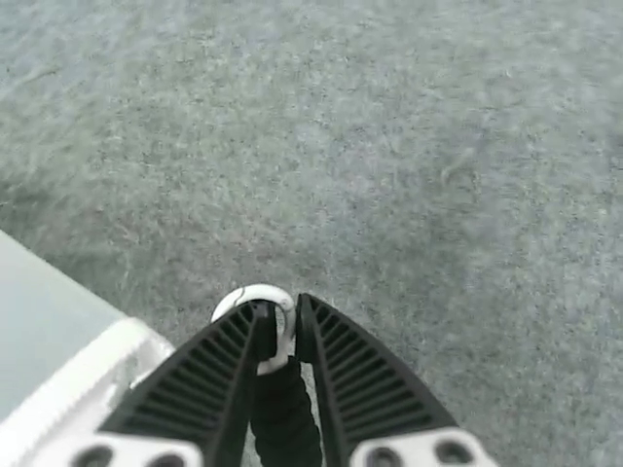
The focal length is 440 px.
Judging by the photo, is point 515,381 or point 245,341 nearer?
point 245,341

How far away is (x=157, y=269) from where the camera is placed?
0.765ft

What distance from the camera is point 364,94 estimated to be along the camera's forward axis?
0.28 metres

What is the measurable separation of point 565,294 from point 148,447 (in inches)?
9.11

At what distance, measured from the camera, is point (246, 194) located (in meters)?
0.25

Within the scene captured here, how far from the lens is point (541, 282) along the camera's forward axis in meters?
0.24

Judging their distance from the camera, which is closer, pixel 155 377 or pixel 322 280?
pixel 155 377

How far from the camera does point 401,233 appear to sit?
0.813 ft

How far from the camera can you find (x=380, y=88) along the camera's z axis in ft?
0.94

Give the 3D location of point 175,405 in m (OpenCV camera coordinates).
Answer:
(-0.029, 0.034, 0.087)

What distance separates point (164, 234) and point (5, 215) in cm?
8.9

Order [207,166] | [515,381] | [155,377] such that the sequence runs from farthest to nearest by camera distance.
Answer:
[207,166], [515,381], [155,377]

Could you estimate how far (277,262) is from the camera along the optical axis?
235mm

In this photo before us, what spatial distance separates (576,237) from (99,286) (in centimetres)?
26.3

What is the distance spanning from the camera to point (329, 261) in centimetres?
23.7

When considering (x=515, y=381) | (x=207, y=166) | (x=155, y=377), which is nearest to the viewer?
(x=155, y=377)

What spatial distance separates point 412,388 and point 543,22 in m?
0.32

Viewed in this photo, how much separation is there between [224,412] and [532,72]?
0.986ft

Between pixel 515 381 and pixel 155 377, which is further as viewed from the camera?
pixel 515 381

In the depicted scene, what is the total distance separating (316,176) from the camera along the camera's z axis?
0.850 ft

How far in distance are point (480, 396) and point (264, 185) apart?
160mm

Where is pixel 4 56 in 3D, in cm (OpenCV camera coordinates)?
(-20.7, -11.6, 28.4)

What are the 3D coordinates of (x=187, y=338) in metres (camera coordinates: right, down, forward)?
(-0.067, 0.052, 0.219)
